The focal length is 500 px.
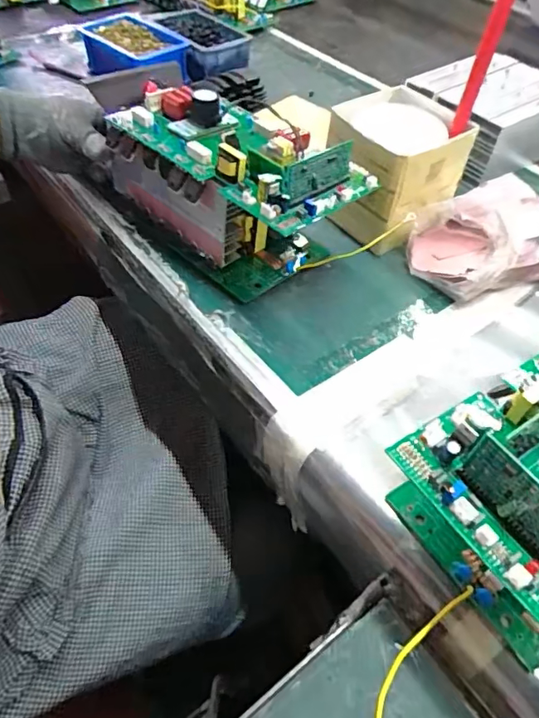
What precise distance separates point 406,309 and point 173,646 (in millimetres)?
408

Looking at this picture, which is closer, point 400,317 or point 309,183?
point 309,183

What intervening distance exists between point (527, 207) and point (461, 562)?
394 mm

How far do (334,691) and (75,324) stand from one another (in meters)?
0.48

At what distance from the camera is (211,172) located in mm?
416

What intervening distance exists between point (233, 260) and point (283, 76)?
1.369 feet

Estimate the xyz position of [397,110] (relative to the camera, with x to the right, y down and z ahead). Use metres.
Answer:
(0.128, -0.249, 0.501)

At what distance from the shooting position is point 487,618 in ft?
0.97

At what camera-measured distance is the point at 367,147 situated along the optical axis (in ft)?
1.49

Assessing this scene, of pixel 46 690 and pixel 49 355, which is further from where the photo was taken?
pixel 49 355

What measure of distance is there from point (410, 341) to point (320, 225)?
0.547ft

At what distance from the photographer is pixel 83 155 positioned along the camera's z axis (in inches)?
20.30

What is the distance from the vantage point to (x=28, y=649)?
434 millimetres

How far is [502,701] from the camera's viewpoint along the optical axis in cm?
28.7

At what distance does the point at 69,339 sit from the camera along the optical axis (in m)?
0.59

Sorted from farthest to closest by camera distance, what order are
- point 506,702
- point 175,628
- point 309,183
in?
1. point 175,628
2. point 309,183
3. point 506,702

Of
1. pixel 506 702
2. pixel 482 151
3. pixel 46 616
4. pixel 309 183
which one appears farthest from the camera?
pixel 482 151

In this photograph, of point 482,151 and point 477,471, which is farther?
point 482,151

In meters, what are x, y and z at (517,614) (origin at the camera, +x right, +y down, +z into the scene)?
(0.148, 0.152, 0.298)

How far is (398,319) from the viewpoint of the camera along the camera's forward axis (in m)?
0.46

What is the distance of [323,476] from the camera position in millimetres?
364

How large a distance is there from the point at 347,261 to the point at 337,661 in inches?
13.94

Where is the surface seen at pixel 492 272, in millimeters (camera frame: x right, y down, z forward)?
(204, -79, 457)
